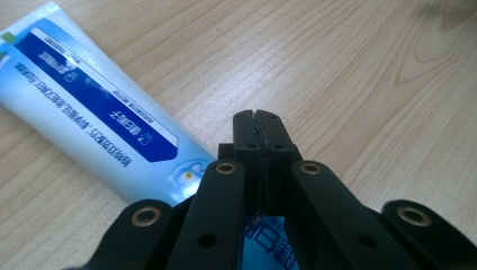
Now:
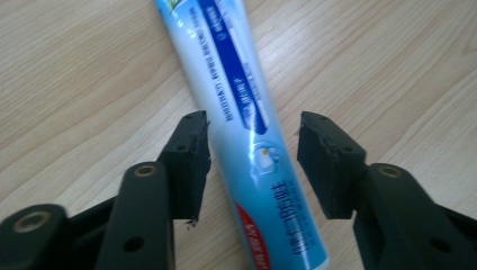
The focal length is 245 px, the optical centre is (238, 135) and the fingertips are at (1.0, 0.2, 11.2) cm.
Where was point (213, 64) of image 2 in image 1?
[75, 112]
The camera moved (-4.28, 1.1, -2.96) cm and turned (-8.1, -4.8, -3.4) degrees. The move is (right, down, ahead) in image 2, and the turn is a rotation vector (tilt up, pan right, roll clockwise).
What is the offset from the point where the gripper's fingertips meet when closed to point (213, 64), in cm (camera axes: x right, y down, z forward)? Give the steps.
In image 1: (75, 112)
Lens distortion: small
Without the rotation = (75, 112) rotated by (8.1, 4.8, 3.4) degrees = (102, 70)
Parallax in x = 102 - 213 = -111 px
Pixels from centre = 102 - 238 = -136 px
Depth = (focal length * move right - pixels from centre * move ahead) / parallax = (245 * (-4.28) - (-136) * (-2.96)) / (-111) = (-1048.6 - 402.56) / (-111) = -1451.16 / (-111) = 13.1 cm
Right of the camera = (x - centre x) * depth / focal length = (213 - 238) * 13.1 / 245 = -1.3 cm
Down from the camera = (y - centre y) * depth / focal length = (64 - 135) * 13.1 / 245 = -3.8 cm
Offset = (right, down, depth) - fingertips = (-1.3, -3.8, 13.1) - (1.0, 0.2, 11.2) = (-2.3, -4.0, 1.9) cm
Between the fingers? no
